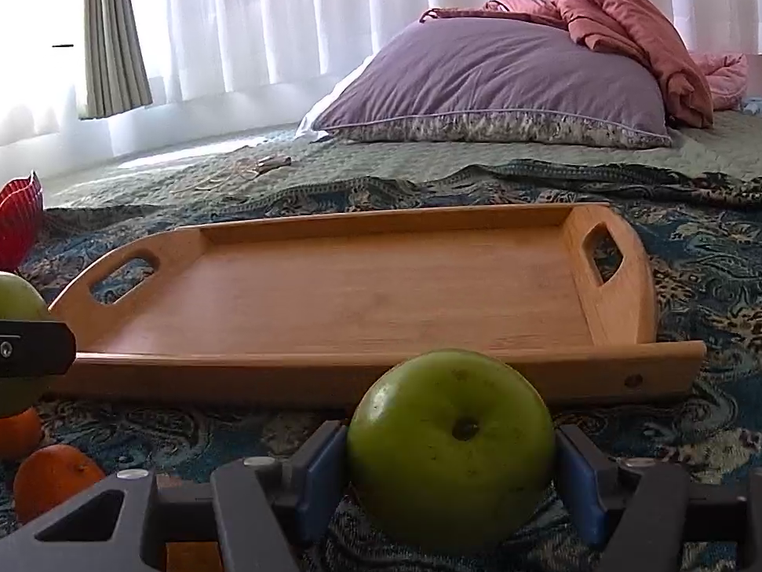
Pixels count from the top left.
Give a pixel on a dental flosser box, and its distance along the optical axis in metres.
Not found

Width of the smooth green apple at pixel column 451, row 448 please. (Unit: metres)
0.045

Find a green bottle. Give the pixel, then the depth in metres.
Not in the image

